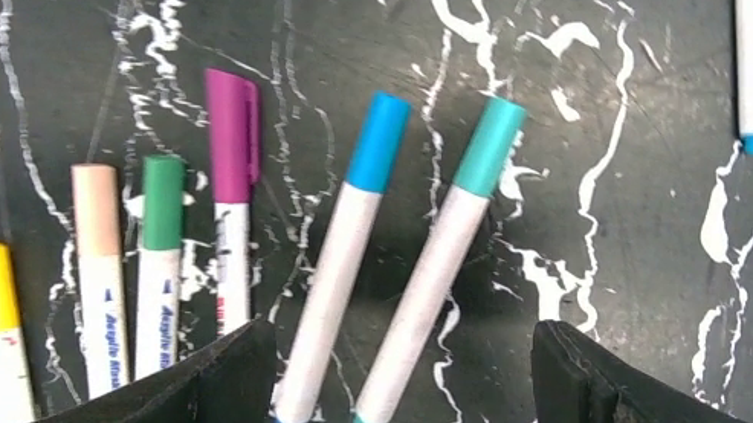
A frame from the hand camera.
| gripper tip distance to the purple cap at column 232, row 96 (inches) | 3.7 |
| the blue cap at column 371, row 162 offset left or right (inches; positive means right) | -0.4 |
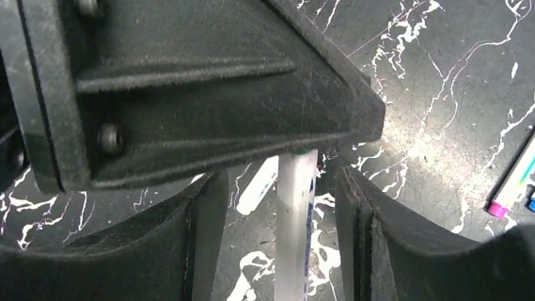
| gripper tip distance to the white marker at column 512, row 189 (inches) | 6.3 |
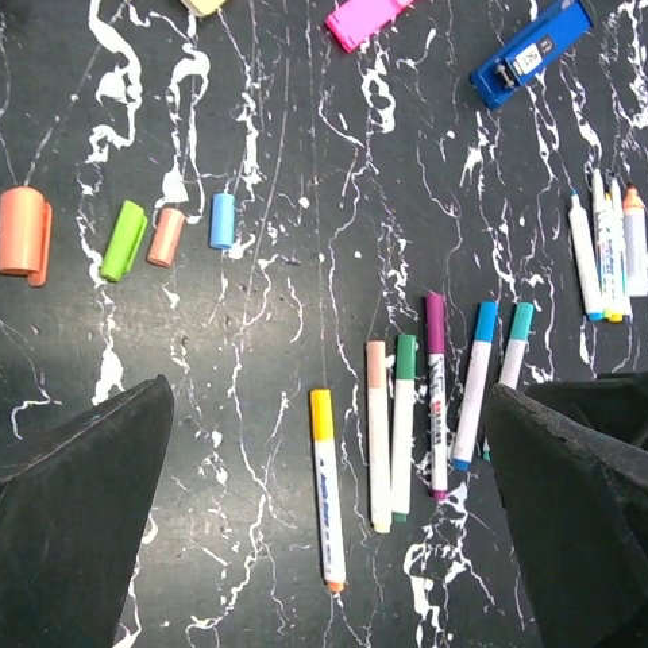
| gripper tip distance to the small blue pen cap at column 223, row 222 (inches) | 7.2 |
